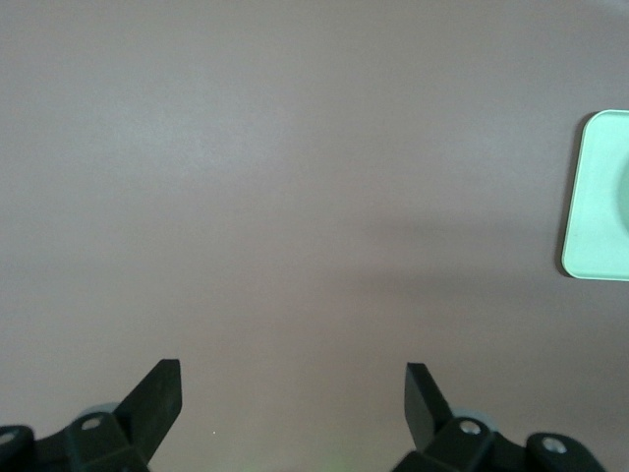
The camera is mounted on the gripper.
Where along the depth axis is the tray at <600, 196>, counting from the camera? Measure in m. The tray at <600, 196> lies at roughly 0.605 metres from the camera.
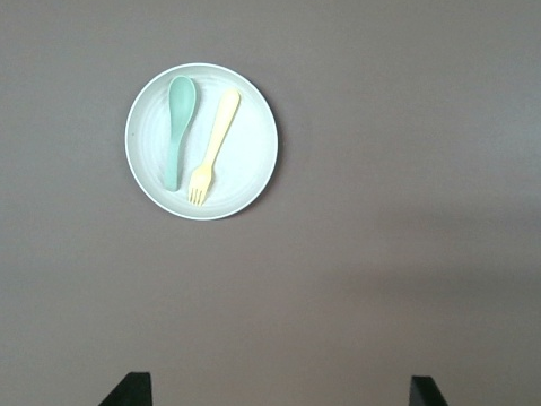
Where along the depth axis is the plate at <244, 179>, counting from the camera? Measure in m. The plate at <244, 179> lies at roughly 0.599 metres from the camera.
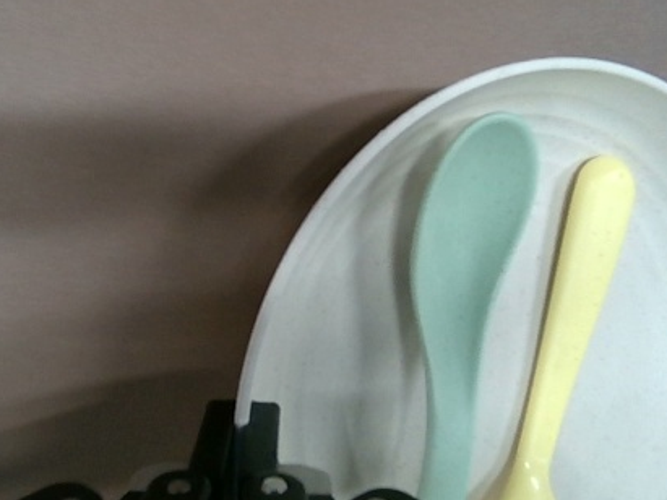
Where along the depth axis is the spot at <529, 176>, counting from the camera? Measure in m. The spot at <529, 176> lies at roughly 0.194 metres from the camera.
